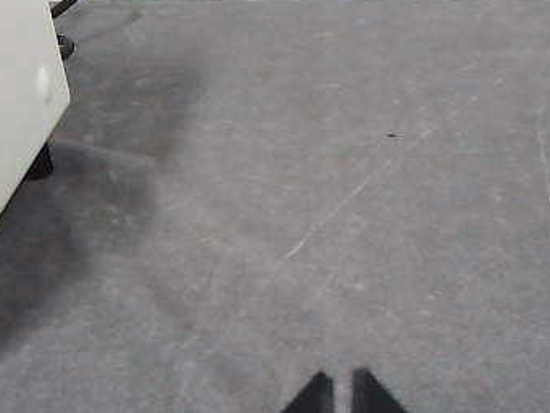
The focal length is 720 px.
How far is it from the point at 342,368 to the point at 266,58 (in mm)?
331

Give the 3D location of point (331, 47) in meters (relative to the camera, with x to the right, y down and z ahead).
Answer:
(0.045, -0.126, 0.577)

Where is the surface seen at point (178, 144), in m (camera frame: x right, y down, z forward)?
(-0.058, -0.037, 0.447)

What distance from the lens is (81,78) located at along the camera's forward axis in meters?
0.538

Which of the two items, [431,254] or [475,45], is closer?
[431,254]

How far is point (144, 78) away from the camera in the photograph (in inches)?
21.05

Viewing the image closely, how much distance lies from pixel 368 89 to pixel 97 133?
0.599 feet

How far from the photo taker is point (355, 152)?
429 mm

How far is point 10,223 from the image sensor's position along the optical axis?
0.382m

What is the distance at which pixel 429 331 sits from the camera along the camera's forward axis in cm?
29.7

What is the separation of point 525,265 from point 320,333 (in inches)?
4.15

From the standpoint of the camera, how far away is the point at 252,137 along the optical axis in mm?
451

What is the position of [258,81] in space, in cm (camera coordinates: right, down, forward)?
(-1.1, -9.0, 52.5)

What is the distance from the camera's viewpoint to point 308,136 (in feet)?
1.470

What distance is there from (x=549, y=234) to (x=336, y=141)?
145 mm

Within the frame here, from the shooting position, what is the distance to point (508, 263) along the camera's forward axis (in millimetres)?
333

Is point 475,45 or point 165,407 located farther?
point 475,45

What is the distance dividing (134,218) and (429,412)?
7.41 inches

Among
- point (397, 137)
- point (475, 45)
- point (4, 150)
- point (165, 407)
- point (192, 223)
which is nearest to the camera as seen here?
point (165, 407)

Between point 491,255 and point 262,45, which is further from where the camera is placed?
point 262,45

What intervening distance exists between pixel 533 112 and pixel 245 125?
0.612 ft

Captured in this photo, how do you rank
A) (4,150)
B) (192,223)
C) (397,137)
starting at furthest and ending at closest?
(397,137), (192,223), (4,150)

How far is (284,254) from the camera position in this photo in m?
0.349
